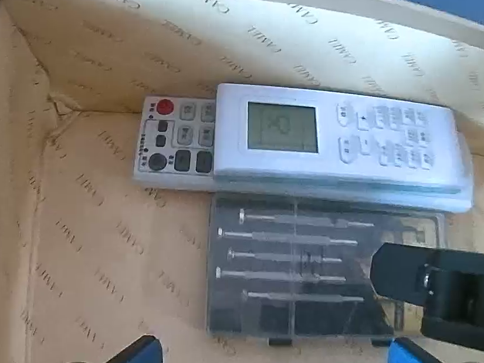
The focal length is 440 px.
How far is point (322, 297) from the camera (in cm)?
21.3
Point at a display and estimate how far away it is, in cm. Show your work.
Pixel: (273, 125)
Opposite edges: (247, 124), (316, 129)
Span in pixels = √((316 − 247)² + (129 − 124)²) = 69 px
True span ≈ 3.1 cm
Distance = focal length × true span / span in pixels = 440 × 3.1 / 69 = 19.8 cm
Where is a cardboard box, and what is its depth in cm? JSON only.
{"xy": [42, 261], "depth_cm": 20.1}
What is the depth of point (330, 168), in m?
0.187
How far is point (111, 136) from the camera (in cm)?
21.5
